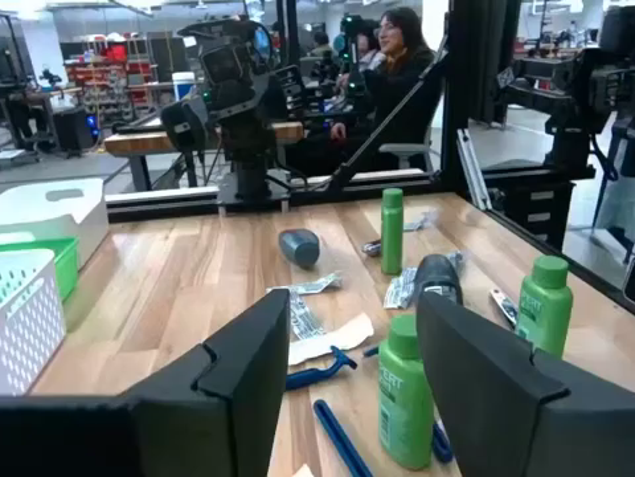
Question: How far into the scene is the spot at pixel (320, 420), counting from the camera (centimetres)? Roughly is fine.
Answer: Looks like 27 cm.

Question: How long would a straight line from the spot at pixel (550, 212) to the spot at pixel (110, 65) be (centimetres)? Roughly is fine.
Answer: Just about 360 cm.

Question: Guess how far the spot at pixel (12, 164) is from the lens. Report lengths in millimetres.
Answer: The camera is 3643 mm from the spot at pixel (12, 164).

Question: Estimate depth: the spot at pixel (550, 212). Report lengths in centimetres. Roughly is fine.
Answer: About 78 cm.

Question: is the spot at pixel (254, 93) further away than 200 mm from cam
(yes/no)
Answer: yes

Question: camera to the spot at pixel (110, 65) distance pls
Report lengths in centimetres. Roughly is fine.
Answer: Roughly 340 cm.

